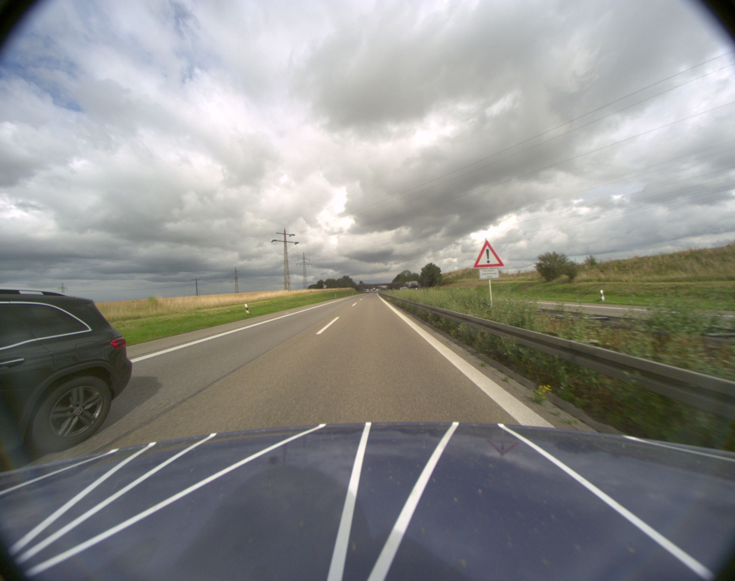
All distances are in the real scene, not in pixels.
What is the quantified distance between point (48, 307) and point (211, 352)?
5.29 metres

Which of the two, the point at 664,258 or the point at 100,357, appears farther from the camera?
the point at 664,258

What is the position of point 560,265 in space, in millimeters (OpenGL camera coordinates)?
(21529, 3145, -29013)

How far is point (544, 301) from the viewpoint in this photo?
23.0m

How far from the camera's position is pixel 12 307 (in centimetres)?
252

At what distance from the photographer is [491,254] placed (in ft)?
31.2

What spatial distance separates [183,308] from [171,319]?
11.7ft

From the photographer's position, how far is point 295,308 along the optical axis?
27199mm

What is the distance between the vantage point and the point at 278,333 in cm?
1067

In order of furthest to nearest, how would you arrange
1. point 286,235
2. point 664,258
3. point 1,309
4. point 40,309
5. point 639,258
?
point 286,235, point 639,258, point 664,258, point 40,309, point 1,309

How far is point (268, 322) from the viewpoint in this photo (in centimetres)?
1453

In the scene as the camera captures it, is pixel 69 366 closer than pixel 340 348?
Yes

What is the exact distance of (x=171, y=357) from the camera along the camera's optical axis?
7.10 m

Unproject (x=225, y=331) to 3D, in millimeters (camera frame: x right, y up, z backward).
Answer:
(-6628, -1760, -11953)

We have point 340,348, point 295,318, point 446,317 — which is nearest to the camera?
point 340,348

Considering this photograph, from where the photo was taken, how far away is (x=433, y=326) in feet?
35.3

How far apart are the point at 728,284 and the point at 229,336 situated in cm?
2672

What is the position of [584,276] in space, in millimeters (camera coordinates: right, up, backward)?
(22568, 1749, -26968)

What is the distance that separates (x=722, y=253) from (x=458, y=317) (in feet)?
90.7

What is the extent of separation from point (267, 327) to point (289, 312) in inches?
356

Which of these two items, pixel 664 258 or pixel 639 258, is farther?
pixel 639 258

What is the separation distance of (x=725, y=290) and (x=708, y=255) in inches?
413

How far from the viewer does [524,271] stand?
1916 inches
